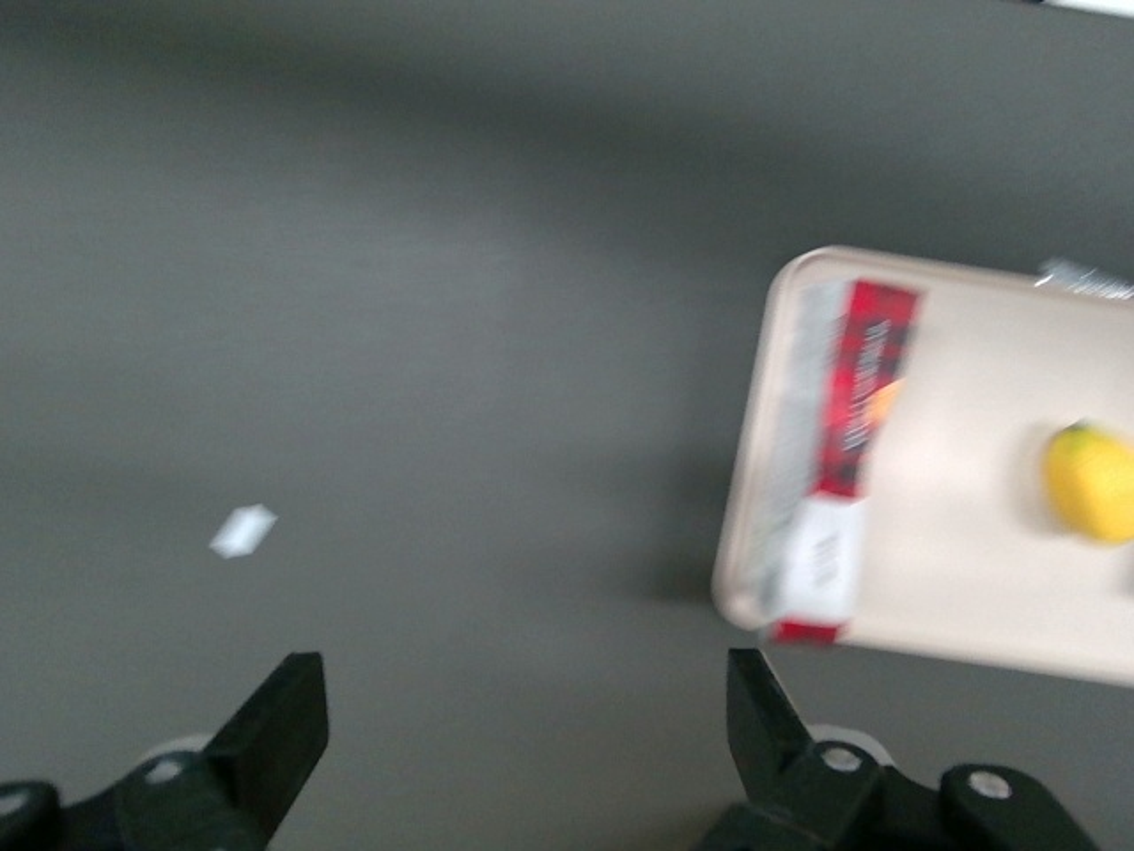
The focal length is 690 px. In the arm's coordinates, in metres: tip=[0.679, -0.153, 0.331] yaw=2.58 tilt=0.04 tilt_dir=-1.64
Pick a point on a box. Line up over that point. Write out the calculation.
Box: at (840, 452)
Going straight down, the gripper lands at: (561, 449)
Offset right in the image ≈ 0.156 m
Offset up in the image ≈ 0.013 m
Image right, in the arm's axes = (cos(yaw), sin(yaw)) = (cos(2.58), sin(2.58)) = (-0.846, 0.533)
Image up, in the arm's axes = (-sin(yaw), cos(yaw)) = (-0.533, -0.846)
Move = offset right × image right + offset up × image up = 0.156 × (-0.846, 0.533) + 0.013 × (-0.533, -0.846) = (-0.139, 0.072) m
New position = tip + move = (0.679, -0.153) + (-0.139, 0.072) = (0.540, -0.081) m
Distance to move = √((-0.139)² + 0.072²) = 0.157 m
Lined up before moving (within 0.02 m)? 0.157 ≥ 0.02, so no
